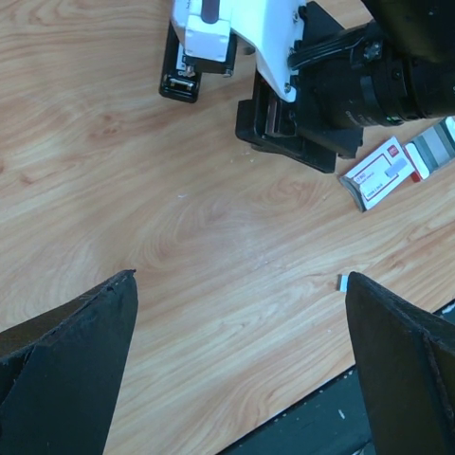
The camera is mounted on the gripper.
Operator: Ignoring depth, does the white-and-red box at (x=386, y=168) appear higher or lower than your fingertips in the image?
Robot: In the image, the white-and-red box at (x=386, y=168) appears higher than the fingertips.
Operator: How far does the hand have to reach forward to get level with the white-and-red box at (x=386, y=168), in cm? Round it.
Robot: Something like 20 cm.
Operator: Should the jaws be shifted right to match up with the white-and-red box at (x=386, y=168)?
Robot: yes
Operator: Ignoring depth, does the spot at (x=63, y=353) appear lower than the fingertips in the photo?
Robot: Yes.
